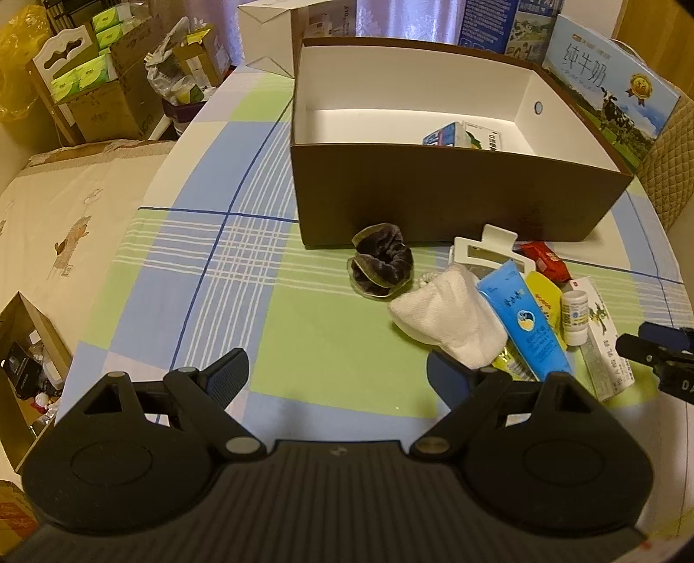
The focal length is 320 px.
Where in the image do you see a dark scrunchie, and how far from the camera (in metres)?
(381, 264), 0.263 metres

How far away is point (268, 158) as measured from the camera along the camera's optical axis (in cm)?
37.6

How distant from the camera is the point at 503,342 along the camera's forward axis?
23.5cm

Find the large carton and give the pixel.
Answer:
[607, 91]

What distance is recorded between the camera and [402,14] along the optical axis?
1.053m

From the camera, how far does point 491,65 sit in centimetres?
35.4

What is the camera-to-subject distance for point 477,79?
37.8 centimetres

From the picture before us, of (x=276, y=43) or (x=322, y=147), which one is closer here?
(x=322, y=147)

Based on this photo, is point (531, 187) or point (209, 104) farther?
point (209, 104)

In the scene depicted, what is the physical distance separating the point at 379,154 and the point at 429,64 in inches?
10.65

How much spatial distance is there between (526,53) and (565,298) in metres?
0.486

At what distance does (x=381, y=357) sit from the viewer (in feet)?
0.845

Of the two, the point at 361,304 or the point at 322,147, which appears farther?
the point at 361,304

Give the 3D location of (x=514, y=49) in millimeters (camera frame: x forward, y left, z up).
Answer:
(391, -299, 388)

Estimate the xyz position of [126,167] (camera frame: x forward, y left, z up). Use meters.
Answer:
(0.795, 0.652, 0.332)

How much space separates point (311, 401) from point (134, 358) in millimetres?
167

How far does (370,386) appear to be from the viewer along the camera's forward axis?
0.245 meters

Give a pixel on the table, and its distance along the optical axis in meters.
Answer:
[303,329], 0.269 meters

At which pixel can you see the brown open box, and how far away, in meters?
(433, 203), 0.262 meters

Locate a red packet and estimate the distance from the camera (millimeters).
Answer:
(544, 260), 284 millimeters

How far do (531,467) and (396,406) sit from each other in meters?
0.199

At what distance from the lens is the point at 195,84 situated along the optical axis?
2.753ft
